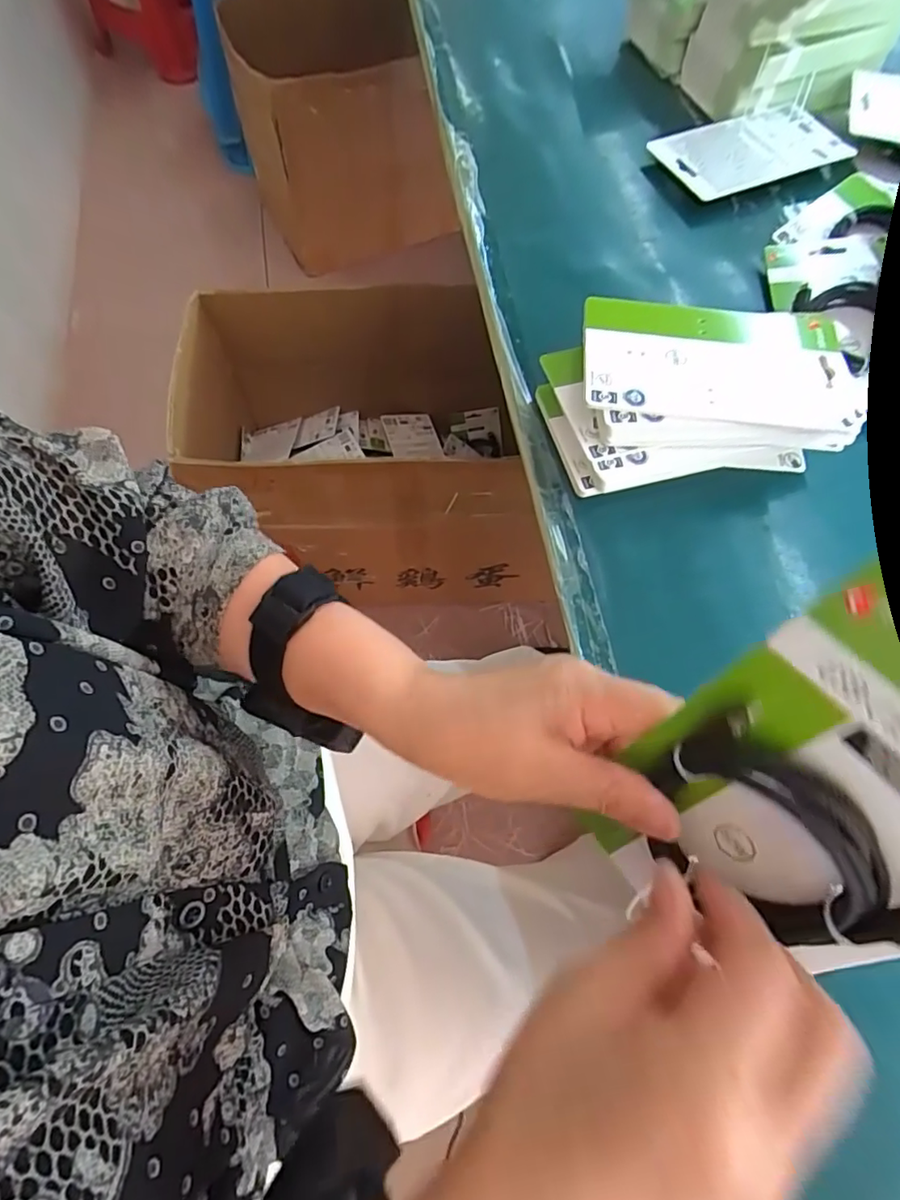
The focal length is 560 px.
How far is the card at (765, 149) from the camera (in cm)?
56.3
